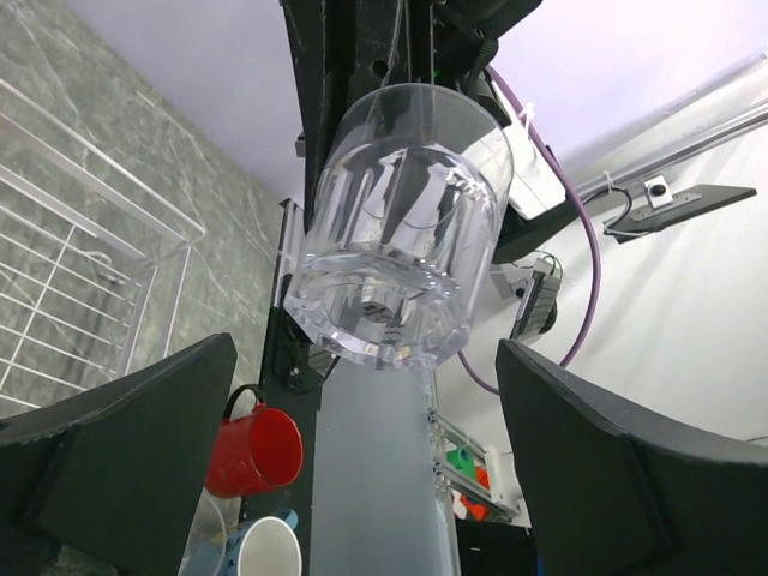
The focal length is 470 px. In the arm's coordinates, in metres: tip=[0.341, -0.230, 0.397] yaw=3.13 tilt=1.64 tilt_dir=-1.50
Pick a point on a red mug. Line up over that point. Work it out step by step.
Red mug: at (252, 471)
Where the gripper would land: left of the image
Offset right in the image ≈ 0.209 m
Offset up in the image ≈ 0.120 m
Image right, in the arm's axes = (cos(yaw), sin(yaw)) = (cos(3.13), sin(3.13)) = (-1.000, 0.012)
Image up, in the arm's axes = (-sin(yaw), cos(yaw)) = (-0.012, -1.000)
Move = offset right * image right + offset up * image up = 0.209 * (-1.000, 0.012) + 0.120 * (-0.012, -1.000) = (-0.210, -0.117) m
New position = tip + move = (0.341, -0.230) + (-0.210, -0.117) = (0.131, -0.347) m
Length of the move = sqrt((-0.210)^2 + (-0.117)^2) = 0.240 m
Lined up to begin with (within 0.02 m)? 0.240 >= 0.02, so no
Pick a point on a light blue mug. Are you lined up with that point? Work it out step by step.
Light blue mug: at (262, 546)
Where the gripper would land: left of the image
Offset right in the image ≈ 0.239 m
Offset up in the image ≈ 0.057 m
Image right, in the arm's axes = (cos(yaw), sin(yaw)) = (cos(3.13), sin(3.13)) = (-1.000, 0.012)
Image up, in the arm's axes = (-sin(yaw), cos(yaw)) = (-0.012, -1.000)
Move = offset right * image right + offset up * image up = 0.239 * (-1.000, 0.012) + 0.057 * (-0.012, -1.000) = (-0.240, -0.054) m
New position = tip + move = (0.341, -0.230) + (-0.240, -0.054) = (0.101, -0.284) m
Length of the move = sqrt((-0.240)^2 + (-0.054)^2) = 0.246 m
Lined up (within 0.02 m)? 0.246 >= 0.02, so no
